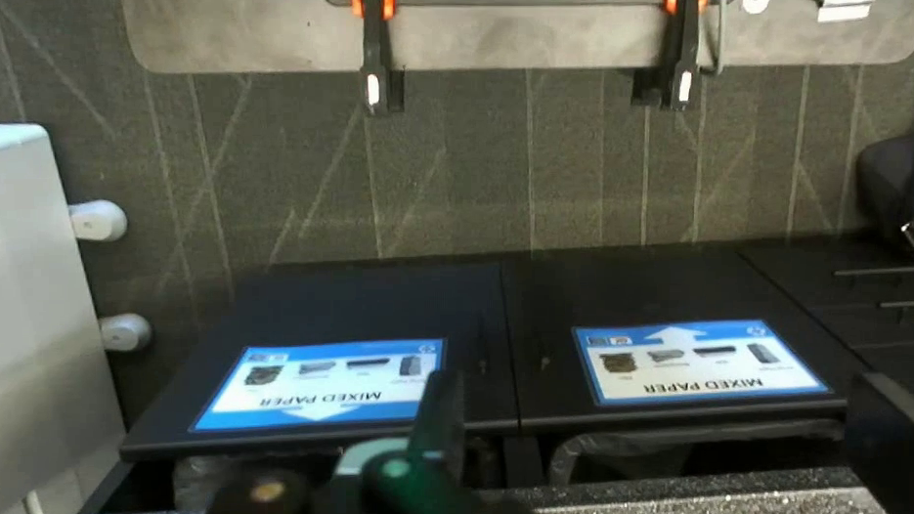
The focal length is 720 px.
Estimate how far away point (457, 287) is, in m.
1.238
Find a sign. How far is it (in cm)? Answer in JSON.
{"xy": [689, 362], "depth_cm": 93.6}
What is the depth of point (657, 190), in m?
1.404
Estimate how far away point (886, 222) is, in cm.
136.9
